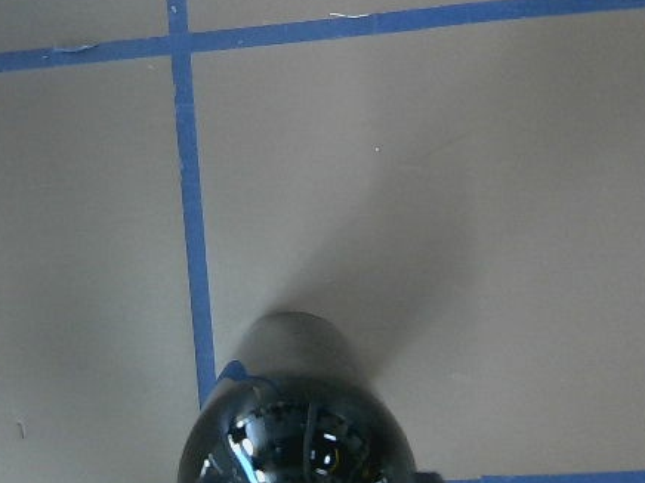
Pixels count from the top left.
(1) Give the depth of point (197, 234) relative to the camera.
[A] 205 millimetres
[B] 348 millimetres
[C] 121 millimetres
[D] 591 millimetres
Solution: [B] 348 millimetres
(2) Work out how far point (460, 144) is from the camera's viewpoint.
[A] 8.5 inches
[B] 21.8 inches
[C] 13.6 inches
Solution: [C] 13.6 inches
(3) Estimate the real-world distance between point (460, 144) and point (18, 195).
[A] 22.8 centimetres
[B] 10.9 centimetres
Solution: [A] 22.8 centimetres
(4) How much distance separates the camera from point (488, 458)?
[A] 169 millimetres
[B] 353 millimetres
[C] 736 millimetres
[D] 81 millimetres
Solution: [B] 353 millimetres
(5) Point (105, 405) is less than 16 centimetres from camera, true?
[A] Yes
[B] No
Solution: [B] No
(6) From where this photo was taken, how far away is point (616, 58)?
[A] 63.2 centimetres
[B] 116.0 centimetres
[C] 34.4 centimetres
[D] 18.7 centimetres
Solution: [C] 34.4 centimetres
